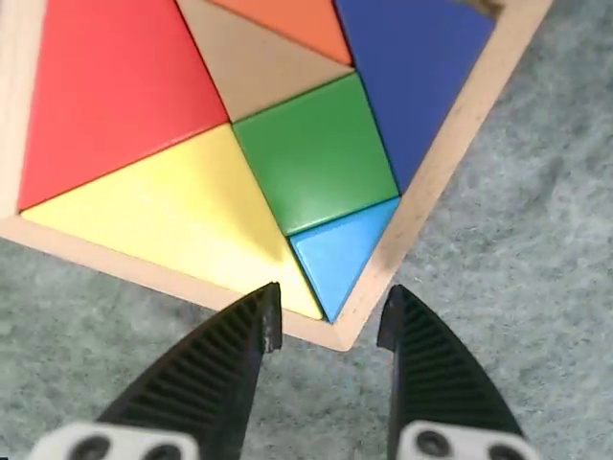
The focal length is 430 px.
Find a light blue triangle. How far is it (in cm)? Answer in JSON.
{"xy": [332, 251], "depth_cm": 13.6}
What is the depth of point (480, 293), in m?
0.153
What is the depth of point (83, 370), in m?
0.175
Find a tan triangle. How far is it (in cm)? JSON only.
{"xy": [261, 69], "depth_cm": 11.3}
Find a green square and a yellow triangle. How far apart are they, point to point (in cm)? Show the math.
Green square: pixel (313, 150), depth ≈ 12.1 cm
Yellow triangle: pixel (186, 210), depth ≈ 12.9 cm
Difference in the image plane ≈ 4.2 cm
Depth difference = 12.9 - 12.1 = 0.8 cm
Distance = sqrt(difference in the image plane^2 + depth difference^2) = sqrt(4.2^2 + 0.8^2) = 4.3 cm
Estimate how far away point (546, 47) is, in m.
0.117
